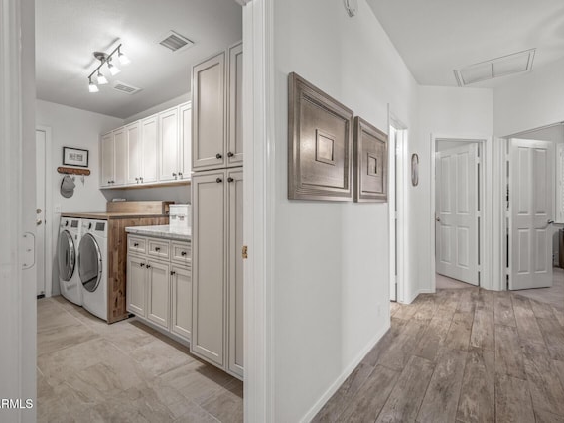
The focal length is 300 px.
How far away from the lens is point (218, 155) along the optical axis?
1.94 metres

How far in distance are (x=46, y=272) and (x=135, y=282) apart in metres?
1.84

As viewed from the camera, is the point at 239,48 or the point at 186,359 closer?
the point at 239,48

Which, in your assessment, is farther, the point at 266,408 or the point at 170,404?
the point at 170,404

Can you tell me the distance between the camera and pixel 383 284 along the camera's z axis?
8.86ft

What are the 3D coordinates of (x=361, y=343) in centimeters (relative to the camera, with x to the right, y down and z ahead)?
(59, 98, 224)

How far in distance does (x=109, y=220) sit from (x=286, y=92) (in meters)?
2.35

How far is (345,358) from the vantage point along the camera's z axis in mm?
1978

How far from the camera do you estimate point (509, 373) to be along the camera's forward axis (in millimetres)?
2026

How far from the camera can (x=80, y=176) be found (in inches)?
167

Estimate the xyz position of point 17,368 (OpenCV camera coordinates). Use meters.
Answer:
(-0.50, 0.30, 0.57)

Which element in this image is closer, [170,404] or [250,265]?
[250,265]

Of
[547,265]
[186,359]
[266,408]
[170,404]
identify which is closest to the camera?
[266,408]

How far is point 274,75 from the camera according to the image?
133 centimetres

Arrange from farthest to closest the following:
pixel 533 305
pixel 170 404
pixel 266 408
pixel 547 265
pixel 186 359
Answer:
pixel 547 265 > pixel 533 305 > pixel 186 359 > pixel 170 404 > pixel 266 408

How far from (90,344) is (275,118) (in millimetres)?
2461

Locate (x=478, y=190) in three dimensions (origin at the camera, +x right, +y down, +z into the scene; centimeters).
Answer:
(272, -30, 419)

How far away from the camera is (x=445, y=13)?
248 cm

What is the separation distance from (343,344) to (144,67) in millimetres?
3064

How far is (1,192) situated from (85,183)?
4413 millimetres

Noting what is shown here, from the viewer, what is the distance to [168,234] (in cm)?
249

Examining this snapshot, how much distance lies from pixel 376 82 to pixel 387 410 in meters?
2.38

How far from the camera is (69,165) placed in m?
4.09
